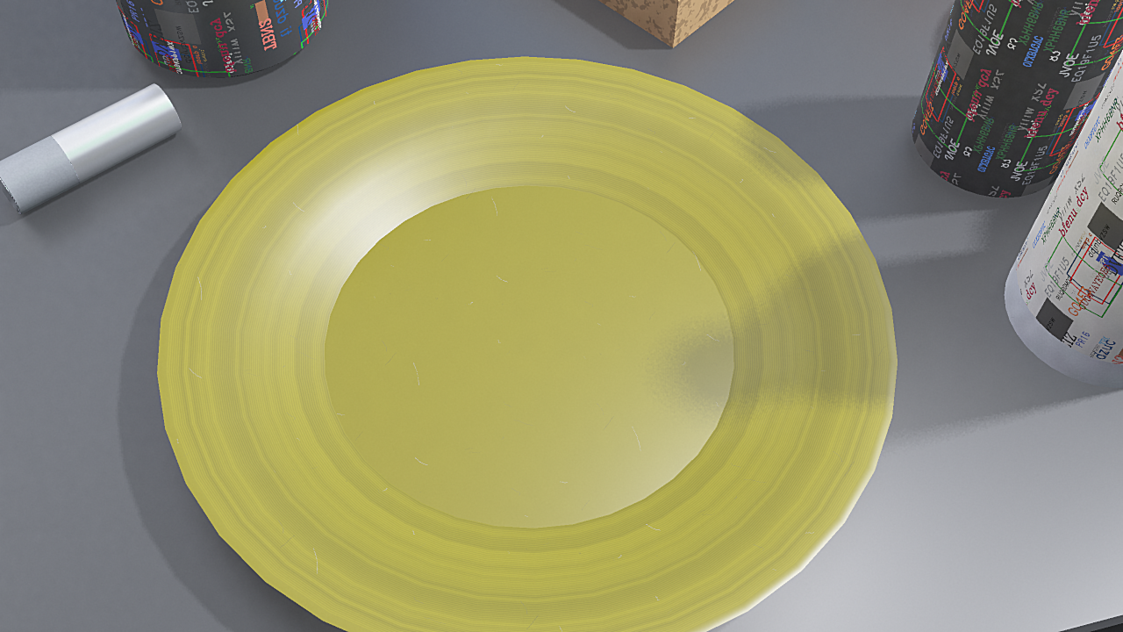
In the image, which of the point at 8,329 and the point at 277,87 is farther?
the point at 277,87

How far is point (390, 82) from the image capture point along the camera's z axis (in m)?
0.511

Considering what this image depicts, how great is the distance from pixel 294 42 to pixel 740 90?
0.188m

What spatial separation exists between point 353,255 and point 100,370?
99mm

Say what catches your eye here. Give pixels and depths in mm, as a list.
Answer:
- plate (527, 355): 459 mm

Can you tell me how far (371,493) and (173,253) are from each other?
13.4cm

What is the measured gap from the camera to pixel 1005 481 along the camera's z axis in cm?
43.8

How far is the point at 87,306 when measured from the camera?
472mm

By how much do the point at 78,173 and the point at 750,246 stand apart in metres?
0.258

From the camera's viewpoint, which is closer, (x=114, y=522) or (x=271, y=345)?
(x=114, y=522)

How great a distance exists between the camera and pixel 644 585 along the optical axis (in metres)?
0.399

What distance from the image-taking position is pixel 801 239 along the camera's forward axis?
47.7 cm

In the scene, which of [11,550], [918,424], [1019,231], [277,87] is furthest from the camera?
[277,87]

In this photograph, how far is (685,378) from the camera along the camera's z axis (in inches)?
17.89

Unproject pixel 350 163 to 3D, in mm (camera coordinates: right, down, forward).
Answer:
(-81, -59, 496)

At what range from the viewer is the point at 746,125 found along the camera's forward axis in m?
0.502

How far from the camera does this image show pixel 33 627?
40.2 cm

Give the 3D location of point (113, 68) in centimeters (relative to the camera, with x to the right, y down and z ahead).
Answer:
(-18.9, -10.4, 54.2)
